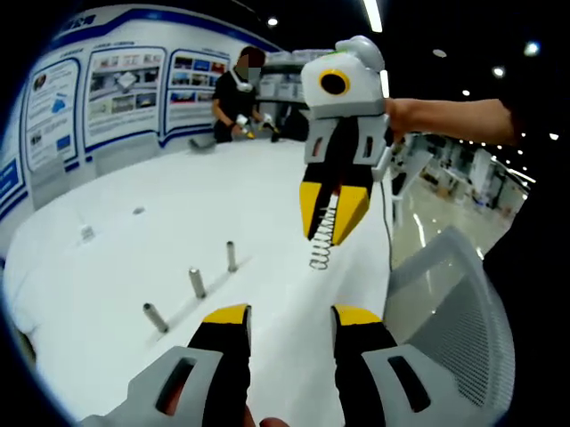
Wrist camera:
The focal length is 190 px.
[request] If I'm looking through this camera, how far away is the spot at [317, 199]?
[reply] Approximately 6.0 inches.
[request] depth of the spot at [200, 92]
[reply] Approximately 72.8 inches.
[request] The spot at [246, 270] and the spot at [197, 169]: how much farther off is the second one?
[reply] Approximately 16.2 inches.
